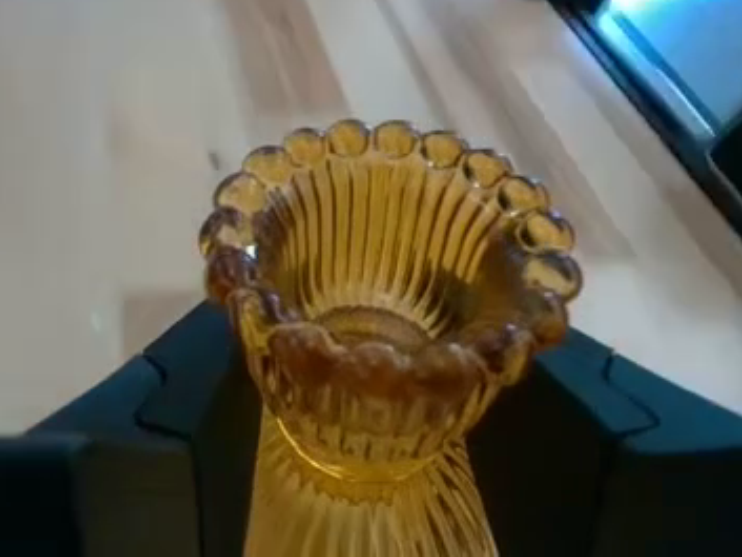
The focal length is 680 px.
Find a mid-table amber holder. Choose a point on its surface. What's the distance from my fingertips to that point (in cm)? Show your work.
Where the fingertips would meet: pixel (360, 304), depth: about 11.0 cm
Mid-table amber holder: pixel (392, 280), depth: about 10.4 cm
Ahead = object depth - fingertip depth = 10.4 - 11.0 = -0.6 cm
Right of the fingertips: about 0.4 cm
Down from the fingertips: about -0.5 cm
Total distance = sqrt(ahead^2 + right^2 + down^2) = sqrt((-0.6)^2 + 0.4^2 + (-0.5)^2) = 0.9 cm
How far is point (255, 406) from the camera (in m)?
0.087
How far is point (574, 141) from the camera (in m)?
0.294
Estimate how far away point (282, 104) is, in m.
0.267
